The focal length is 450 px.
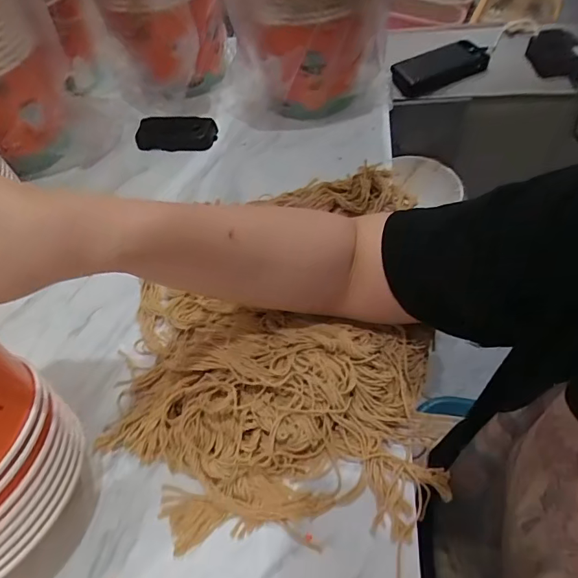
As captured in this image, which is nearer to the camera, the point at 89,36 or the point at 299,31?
the point at 299,31

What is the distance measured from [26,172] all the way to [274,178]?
32.5 centimetres

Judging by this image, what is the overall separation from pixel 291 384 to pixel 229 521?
112mm

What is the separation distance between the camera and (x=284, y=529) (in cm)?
33.1

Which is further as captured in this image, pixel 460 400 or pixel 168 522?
pixel 460 400

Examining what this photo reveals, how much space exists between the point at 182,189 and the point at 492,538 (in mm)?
517

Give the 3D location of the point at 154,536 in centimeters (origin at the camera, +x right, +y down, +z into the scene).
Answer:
(-10.1, 18.6, 33.6)

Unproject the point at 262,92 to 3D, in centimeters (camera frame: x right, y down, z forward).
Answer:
(-3.4, -25.1, 57.1)

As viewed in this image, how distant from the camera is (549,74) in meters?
0.72

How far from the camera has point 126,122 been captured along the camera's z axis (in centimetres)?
64.6

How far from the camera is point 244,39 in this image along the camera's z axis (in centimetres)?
51.6

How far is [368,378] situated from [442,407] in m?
0.36

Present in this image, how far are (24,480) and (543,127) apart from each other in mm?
861

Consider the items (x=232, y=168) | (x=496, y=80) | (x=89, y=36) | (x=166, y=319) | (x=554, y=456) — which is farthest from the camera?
(x=496, y=80)

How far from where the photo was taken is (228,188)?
0.59m

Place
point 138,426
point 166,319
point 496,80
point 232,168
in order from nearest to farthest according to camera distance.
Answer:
point 138,426, point 166,319, point 232,168, point 496,80

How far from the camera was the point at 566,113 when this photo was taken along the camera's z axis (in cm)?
74.1

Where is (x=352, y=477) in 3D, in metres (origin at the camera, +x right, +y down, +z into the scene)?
(0.050, 0.147, 0.347)

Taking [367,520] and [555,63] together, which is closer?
[367,520]

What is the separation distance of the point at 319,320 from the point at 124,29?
46.9 centimetres

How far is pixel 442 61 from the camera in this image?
0.74 m

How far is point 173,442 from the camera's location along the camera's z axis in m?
0.35

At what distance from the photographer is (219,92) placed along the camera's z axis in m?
0.64
